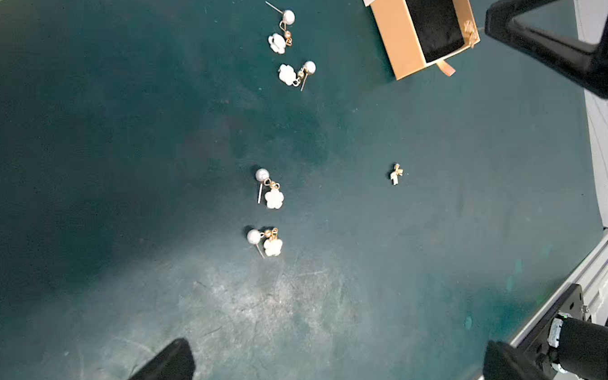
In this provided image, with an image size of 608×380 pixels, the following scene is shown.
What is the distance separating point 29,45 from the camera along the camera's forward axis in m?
0.142

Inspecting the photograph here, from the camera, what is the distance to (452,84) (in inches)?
11.04

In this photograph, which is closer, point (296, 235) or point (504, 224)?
point (296, 235)

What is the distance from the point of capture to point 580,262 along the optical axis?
0.430 m

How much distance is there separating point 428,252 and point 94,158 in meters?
0.240

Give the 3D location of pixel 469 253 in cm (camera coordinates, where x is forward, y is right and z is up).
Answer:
(28.5, 16.6, -6.0)

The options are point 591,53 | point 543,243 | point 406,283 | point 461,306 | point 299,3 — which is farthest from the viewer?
point 543,243

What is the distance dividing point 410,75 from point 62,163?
0.783 ft

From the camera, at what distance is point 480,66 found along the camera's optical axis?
30.5 centimetres

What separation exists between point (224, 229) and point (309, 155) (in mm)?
69

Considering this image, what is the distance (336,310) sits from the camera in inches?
8.22

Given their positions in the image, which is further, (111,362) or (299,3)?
(299,3)

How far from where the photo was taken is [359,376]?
0.711 ft

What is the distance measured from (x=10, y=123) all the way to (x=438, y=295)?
292mm

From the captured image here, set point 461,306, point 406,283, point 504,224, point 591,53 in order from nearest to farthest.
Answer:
1. point 591,53
2. point 406,283
3. point 461,306
4. point 504,224

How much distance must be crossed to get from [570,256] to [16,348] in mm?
584

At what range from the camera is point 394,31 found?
0.729 ft

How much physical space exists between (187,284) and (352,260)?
108mm

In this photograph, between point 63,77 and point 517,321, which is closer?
point 63,77

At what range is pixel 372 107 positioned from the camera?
0.231 m

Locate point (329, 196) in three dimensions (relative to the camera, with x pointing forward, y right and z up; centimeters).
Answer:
(20.9, 1.9, -0.4)

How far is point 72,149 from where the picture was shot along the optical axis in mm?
148

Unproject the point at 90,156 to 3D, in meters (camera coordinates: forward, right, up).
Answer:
(0.150, -0.095, 0.014)
